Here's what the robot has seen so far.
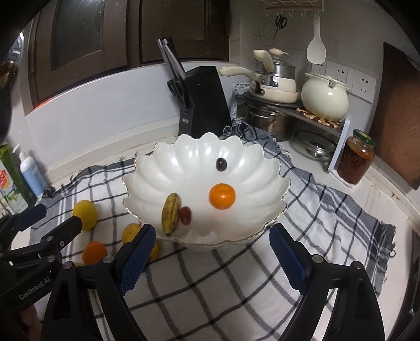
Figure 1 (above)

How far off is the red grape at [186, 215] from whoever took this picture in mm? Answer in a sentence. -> The depth of the red grape at [186, 215] is 255 mm.
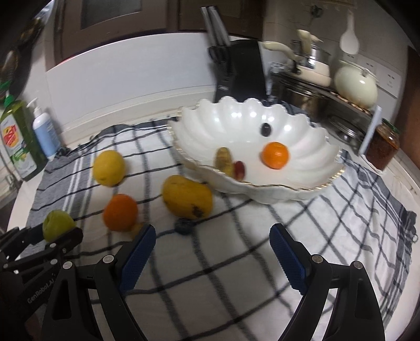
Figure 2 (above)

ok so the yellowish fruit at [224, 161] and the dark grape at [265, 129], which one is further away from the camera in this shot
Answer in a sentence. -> Of the yellowish fruit at [224, 161] and the dark grape at [265, 129], the one sitting further away is the dark grape.
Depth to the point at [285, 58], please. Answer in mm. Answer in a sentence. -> The depth at the point at [285, 58] is 448 mm.
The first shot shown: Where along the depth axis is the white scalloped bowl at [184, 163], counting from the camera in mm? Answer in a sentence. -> The white scalloped bowl at [184, 163] sits 369 mm from the camera.
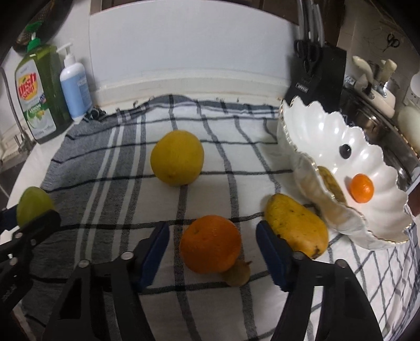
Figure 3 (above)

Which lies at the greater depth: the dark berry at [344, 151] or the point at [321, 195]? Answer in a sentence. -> Of the dark berry at [344, 151] and the point at [321, 195], the one farther from the camera is the dark berry at [344, 151].
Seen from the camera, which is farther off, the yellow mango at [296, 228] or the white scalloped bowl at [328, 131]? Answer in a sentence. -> Out of the yellow mango at [296, 228] and the white scalloped bowl at [328, 131], the one further from the camera is the white scalloped bowl.
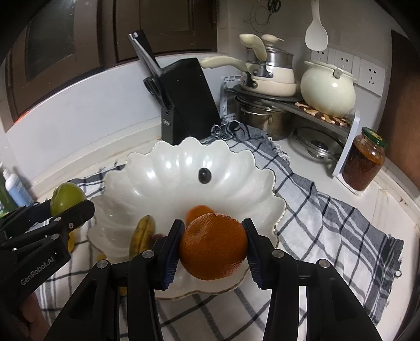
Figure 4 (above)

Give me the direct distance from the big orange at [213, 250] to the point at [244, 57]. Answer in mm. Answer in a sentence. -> The actual distance between the big orange at [213, 250] and the point at [244, 57] is close to 620 mm.
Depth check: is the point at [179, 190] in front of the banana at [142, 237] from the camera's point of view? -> No
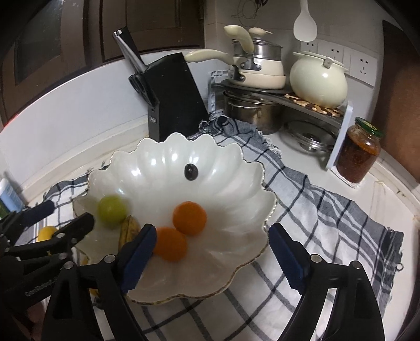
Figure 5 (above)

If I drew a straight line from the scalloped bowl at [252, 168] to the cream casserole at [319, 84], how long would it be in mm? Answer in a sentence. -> A string stretched from the scalloped bowl at [252, 168] to the cream casserole at [319, 84] would measure 266 mm.
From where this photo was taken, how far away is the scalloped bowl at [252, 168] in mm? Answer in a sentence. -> In this image, the depth of the scalloped bowl at [252, 168] is roughly 238 mm.
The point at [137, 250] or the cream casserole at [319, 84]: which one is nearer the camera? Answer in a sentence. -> In this photo, of the point at [137, 250] and the cream casserole at [319, 84], the one closer to the camera is the point at [137, 250].
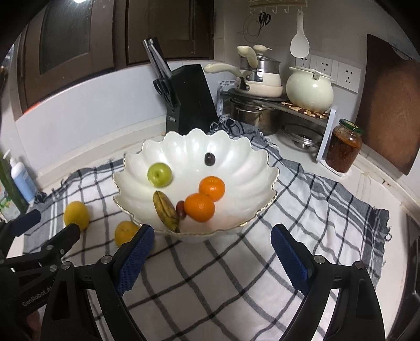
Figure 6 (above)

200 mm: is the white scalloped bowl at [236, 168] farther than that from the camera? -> Yes
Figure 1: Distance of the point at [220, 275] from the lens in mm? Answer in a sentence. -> The point at [220, 275] appears at a camera distance of 200 mm.
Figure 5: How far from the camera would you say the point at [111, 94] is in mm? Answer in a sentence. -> The camera sees the point at [111, 94] at a depth of 331 mm.
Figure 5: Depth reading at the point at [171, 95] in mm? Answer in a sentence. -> The point at [171, 95] is at a depth of 333 mm.
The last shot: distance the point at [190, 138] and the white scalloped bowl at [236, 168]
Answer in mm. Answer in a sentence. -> From the point at [190, 138] to the white scalloped bowl at [236, 168] it is 132 mm.
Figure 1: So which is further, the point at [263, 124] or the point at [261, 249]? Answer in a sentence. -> Comparing the point at [261, 249] and the point at [263, 124], the more distant object is the point at [263, 124].
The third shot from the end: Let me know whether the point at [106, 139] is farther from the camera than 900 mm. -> No
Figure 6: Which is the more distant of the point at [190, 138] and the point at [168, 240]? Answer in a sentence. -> Of the point at [190, 138] and the point at [168, 240], the more remote from the camera is the point at [190, 138].
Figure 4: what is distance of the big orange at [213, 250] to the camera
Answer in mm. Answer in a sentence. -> The distance from the camera to the big orange at [213, 250] is 83 mm.
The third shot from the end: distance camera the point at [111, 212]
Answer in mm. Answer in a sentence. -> The estimated depth of the point at [111, 212] from the camera is 225 mm.
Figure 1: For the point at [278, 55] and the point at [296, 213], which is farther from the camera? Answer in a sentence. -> Measured from the camera, the farther of the point at [278, 55] and the point at [296, 213] is the point at [278, 55].
